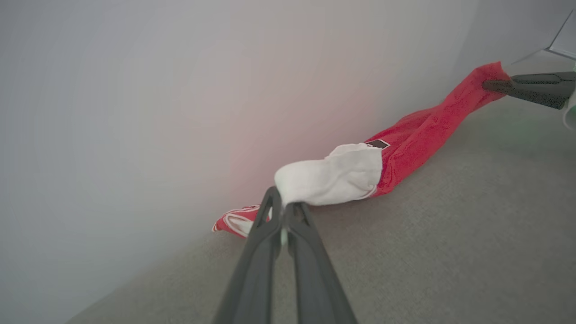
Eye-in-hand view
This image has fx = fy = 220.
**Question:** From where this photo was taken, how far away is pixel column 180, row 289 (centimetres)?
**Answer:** I'd say 24 cm.

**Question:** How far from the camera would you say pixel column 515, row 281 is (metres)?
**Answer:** That's 0.18 m.

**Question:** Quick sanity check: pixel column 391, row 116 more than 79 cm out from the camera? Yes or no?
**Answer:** No.

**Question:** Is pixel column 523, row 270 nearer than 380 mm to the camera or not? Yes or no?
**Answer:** Yes.

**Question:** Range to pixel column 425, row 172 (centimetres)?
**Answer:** That's 28 cm.

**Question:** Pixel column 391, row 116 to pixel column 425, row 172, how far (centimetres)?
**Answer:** About 19 cm, straight-line.

